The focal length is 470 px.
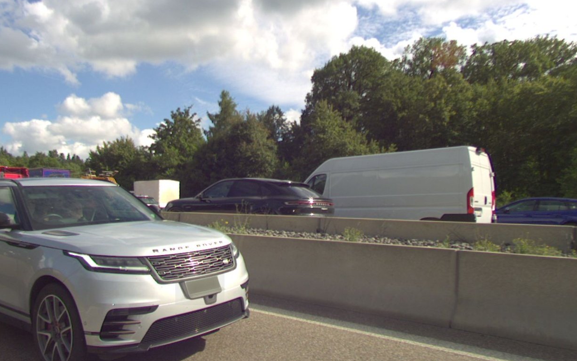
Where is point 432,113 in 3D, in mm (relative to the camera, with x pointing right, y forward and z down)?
(13076, 45053, -6008)

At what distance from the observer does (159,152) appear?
55.0m

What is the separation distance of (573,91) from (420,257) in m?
43.6

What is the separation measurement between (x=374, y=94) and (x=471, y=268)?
5740 centimetres

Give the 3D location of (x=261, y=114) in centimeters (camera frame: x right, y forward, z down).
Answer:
(-442, 7348, -995)

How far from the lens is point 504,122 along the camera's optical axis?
44.0 metres

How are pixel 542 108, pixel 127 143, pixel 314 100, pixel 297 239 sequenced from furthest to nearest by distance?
1. pixel 127 143
2. pixel 314 100
3. pixel 542 108
4. pixel 297 239

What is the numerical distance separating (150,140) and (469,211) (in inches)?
1918

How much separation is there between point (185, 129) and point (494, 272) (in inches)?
2104

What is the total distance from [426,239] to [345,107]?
4843cm

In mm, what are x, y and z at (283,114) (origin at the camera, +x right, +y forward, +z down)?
(-799, 60965, -8265)

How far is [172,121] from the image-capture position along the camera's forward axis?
190 ft

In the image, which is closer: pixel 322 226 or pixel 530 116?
pixel 322 226

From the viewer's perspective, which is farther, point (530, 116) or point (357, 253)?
point (530, 116)

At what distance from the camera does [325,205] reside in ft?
34.0

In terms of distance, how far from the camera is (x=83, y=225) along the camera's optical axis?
18.8 feet

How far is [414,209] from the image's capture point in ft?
39.8

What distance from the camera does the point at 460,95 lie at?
4628 cm

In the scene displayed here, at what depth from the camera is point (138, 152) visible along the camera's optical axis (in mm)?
52803

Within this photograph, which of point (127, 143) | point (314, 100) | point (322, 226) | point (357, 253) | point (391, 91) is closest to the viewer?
point (357, 253)

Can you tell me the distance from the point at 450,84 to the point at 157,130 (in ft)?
110

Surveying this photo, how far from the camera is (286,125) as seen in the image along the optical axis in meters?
61.3

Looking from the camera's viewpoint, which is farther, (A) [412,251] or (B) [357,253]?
(B) [357,253]
